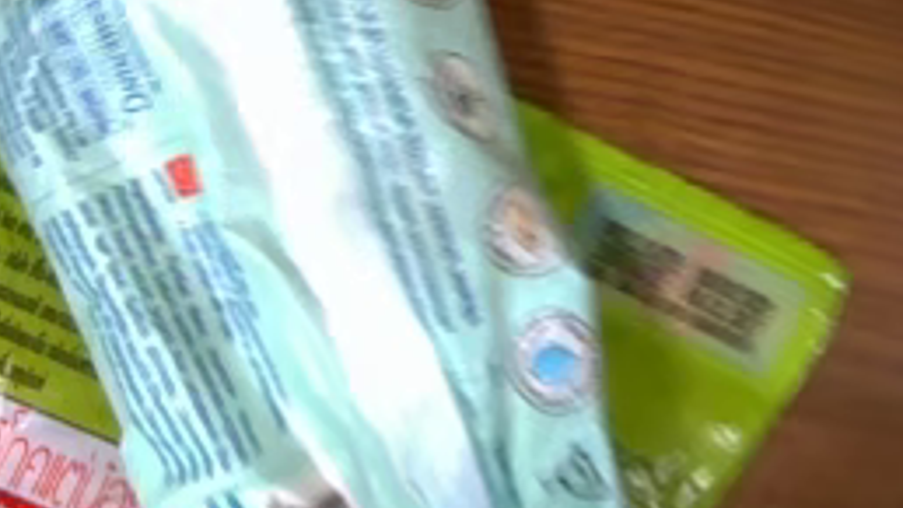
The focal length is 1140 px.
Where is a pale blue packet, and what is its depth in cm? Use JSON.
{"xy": [232, 68], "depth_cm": 15.0}
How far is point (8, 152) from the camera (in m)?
0.152
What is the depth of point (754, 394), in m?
0.192
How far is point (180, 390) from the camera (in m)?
0.154
